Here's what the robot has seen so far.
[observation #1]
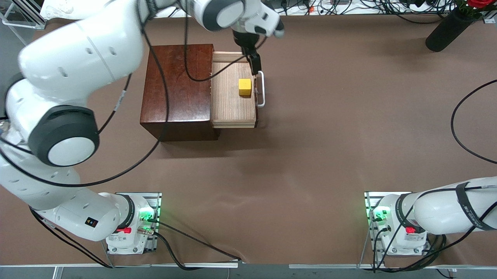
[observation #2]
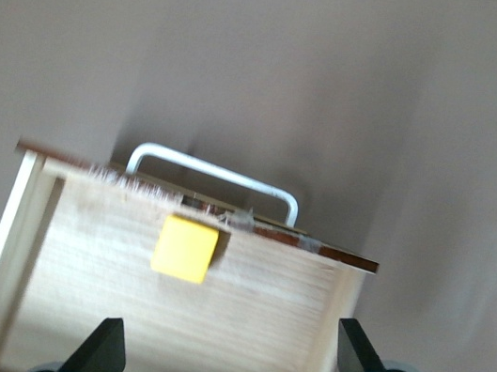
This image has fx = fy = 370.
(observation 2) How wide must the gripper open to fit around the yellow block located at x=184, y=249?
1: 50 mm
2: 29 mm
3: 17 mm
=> 1
